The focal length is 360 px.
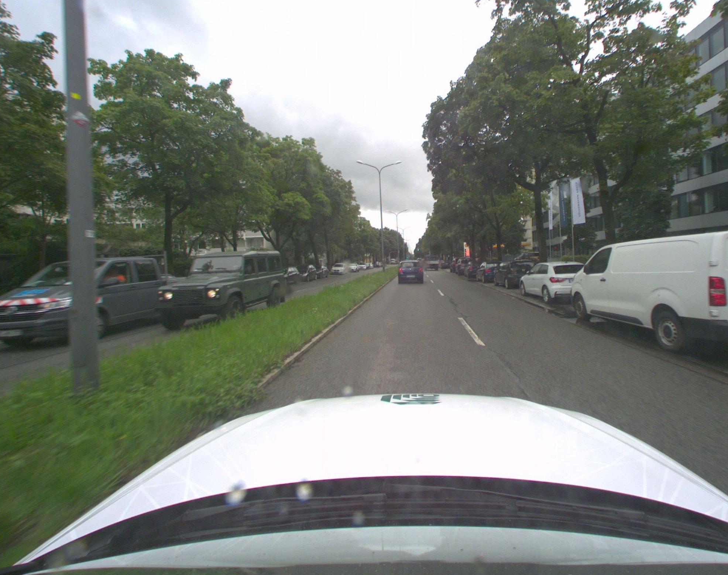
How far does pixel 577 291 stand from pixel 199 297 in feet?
32.3

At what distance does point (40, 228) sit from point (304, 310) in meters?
20.2

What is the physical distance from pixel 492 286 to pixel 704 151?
36.2 feet

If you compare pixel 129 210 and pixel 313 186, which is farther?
pixel 313 186

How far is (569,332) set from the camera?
7.18m

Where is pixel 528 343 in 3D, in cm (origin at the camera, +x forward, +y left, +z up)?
(623, -297, -99)

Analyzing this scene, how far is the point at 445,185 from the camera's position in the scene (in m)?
20.2

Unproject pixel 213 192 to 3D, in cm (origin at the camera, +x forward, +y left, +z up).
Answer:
(2287, 911, 581)

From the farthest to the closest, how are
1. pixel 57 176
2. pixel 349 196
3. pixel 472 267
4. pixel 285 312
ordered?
pixel 349 196 → pixel 472 267 → pixel 57 176 → pixel 285 312

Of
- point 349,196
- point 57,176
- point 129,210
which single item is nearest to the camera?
point 57,176

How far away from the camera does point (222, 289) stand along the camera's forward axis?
998 cm

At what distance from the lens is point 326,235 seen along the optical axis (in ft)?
180

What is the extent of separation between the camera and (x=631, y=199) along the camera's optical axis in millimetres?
30057

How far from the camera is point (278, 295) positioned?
1285cm

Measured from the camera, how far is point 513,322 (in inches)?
335

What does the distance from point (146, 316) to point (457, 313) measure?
28.0ft

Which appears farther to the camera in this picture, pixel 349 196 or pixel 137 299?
pixel 349 196

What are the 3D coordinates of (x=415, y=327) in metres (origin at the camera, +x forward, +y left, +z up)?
(8.09, -1.19, -0.88)

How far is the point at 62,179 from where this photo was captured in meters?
11.1

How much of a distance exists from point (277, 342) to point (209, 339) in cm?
106

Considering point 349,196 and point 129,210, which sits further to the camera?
point 349,196

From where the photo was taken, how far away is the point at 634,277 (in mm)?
6245

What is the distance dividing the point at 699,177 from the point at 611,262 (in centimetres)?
3258
